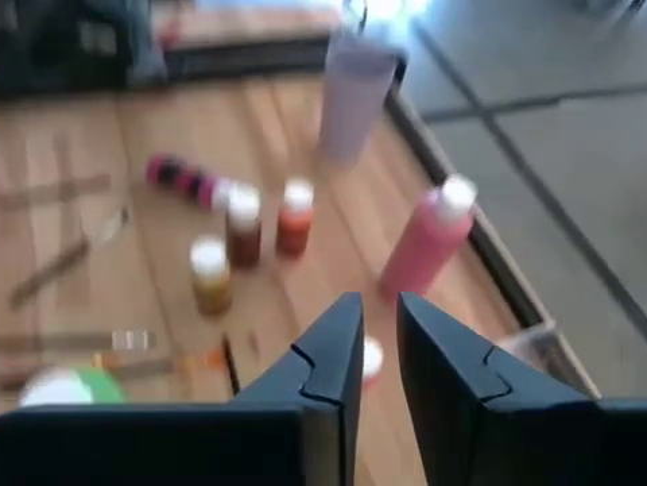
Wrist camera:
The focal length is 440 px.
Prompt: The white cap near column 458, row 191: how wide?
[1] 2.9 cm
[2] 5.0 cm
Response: [1]

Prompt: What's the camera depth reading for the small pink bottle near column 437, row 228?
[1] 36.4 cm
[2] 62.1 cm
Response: [1]

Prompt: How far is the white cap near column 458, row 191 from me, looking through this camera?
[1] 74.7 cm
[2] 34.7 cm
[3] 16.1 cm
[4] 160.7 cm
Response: [2]

